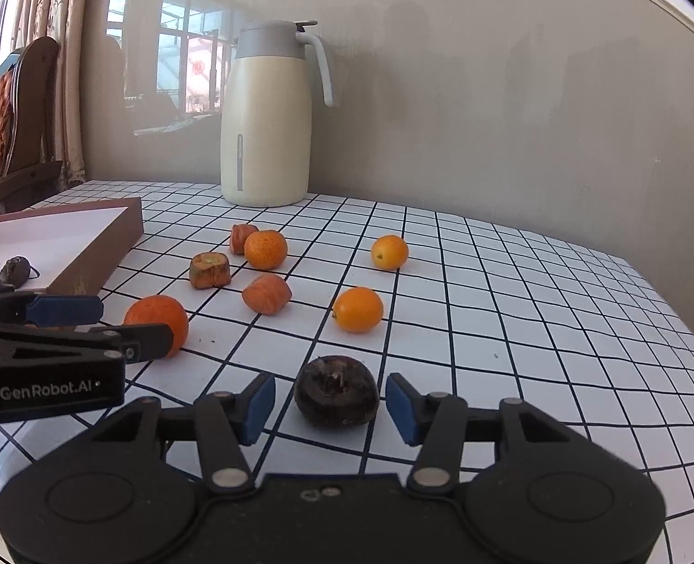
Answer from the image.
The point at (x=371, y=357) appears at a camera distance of 21.8 cm.
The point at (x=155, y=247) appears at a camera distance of 33.1 cm.
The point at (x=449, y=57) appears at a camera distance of 43.2 cm.
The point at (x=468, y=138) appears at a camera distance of 48.6 cm.
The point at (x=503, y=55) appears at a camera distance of 41.0 cm.
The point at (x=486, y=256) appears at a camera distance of 38.8 cm.
